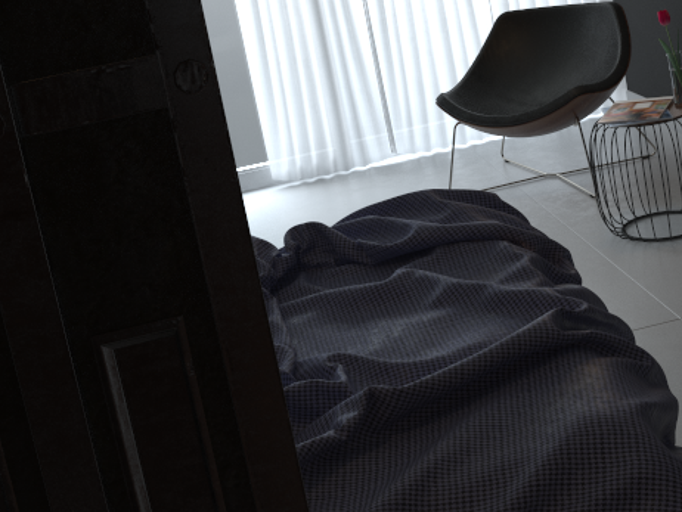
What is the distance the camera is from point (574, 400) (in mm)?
2380

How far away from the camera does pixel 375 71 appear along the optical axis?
631cm

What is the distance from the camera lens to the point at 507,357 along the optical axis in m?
2.51

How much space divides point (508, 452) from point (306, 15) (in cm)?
421

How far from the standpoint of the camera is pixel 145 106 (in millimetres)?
832

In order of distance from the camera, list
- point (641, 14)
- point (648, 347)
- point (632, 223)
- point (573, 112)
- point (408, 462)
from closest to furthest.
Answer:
1. point (408, 462)
2. point (648, 347)
3. point (632, 223)
4. point (573, 112)
5. point (641, 14)

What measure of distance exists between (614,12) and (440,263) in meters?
2.78

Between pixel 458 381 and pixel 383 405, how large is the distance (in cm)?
15

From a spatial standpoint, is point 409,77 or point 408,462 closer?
point 408,462

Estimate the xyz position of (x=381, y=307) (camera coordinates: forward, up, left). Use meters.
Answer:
(3.00, -0.11, -0.09)

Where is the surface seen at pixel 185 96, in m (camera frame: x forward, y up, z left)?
(0.83, 0.10, 0.10)

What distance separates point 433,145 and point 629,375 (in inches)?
158

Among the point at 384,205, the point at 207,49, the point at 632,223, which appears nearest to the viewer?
the point at 207,49

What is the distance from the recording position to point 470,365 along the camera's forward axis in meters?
2.48

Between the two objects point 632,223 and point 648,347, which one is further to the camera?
point 632,223

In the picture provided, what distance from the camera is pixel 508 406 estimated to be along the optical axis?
244 cm

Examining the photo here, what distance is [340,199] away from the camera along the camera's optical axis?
5974 millimetres

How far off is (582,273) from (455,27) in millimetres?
2196

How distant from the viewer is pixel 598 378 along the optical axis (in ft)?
8.05

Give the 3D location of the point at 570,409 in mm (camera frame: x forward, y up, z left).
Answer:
(2352, -268, -405)

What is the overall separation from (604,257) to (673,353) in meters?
0.89

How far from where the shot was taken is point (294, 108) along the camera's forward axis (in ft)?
20.7
